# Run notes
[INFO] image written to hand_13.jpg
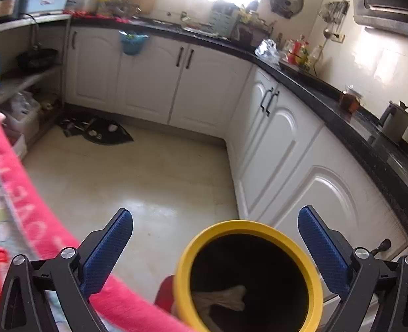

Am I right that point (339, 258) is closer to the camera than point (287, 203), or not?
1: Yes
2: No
1
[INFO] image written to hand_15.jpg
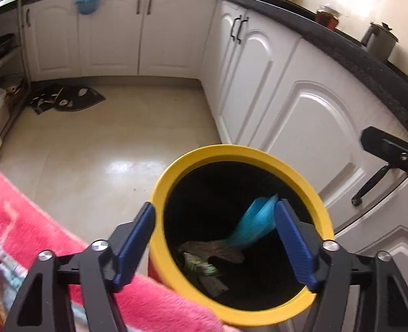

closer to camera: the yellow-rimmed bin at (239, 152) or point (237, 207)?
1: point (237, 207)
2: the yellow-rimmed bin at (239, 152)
2
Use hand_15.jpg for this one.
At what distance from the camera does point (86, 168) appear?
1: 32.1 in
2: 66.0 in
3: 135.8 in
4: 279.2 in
1
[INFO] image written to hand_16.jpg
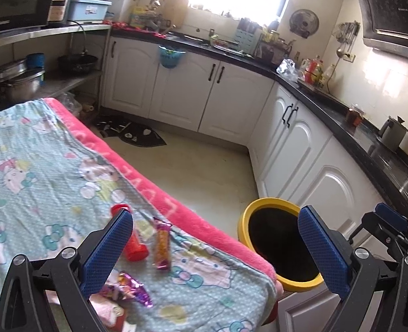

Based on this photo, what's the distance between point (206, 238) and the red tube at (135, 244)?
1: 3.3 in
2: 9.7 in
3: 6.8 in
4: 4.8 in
4
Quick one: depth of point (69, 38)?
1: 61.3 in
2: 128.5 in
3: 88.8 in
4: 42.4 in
4
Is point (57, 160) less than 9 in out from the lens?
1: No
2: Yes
1
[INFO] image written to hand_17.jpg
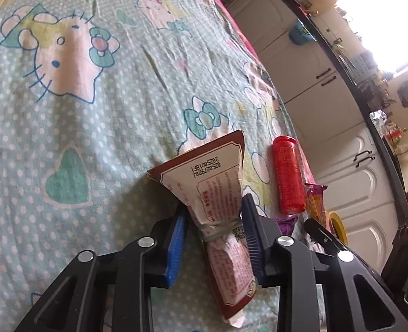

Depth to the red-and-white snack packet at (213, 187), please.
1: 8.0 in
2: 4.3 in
2
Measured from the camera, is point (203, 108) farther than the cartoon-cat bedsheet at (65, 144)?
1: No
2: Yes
2
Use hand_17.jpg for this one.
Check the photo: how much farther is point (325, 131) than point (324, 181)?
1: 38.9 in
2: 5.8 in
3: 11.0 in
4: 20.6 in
3
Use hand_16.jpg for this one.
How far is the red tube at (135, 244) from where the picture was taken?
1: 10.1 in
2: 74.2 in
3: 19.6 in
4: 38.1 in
1
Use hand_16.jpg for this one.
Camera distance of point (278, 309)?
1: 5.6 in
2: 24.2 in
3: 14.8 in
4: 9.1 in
2
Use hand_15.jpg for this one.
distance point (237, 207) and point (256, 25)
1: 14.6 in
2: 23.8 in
2
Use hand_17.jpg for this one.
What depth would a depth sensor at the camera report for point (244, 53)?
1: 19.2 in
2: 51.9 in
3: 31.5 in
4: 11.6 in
4
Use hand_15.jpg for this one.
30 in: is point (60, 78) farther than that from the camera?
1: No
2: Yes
2
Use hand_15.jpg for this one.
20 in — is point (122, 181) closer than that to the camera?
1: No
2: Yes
1
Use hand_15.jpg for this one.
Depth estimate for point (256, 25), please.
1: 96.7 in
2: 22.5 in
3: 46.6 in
2
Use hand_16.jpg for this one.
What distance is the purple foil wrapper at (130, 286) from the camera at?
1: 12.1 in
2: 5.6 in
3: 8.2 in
3
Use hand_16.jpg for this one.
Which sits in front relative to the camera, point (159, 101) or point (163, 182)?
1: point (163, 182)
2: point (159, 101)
1
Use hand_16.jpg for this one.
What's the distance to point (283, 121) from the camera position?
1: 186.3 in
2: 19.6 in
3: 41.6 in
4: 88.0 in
3
